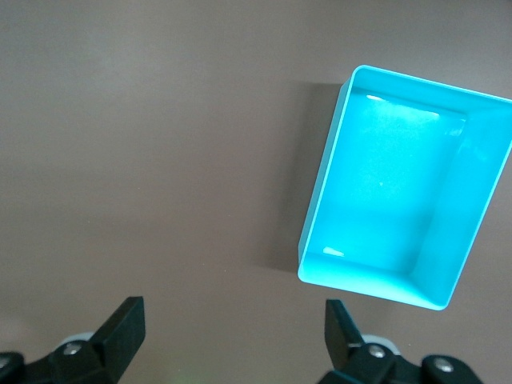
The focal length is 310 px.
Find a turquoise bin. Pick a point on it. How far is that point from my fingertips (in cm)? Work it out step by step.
Where the fingertips would meet: pixel (237, 305), depth ≈ 16.4 cm
Turquoise bin: pixel (417, 151), depth ≈ 52.6 cm
Forward = object depth - fingertip depth = 52.6 - 16.4 = 36.2 cm
Right of the fingertips ≈ 28.3 cm
Down from the fingertips ≈ -13.1 cm
Straight-line distance = sqrt(forward^2 + right^2 + down^2) = sqrt(36.2^2 + 28.3^2 + (-13.1)^2) = 47.8 cm
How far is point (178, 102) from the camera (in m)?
0.52
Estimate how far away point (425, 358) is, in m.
0.10
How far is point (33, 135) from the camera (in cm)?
53.3
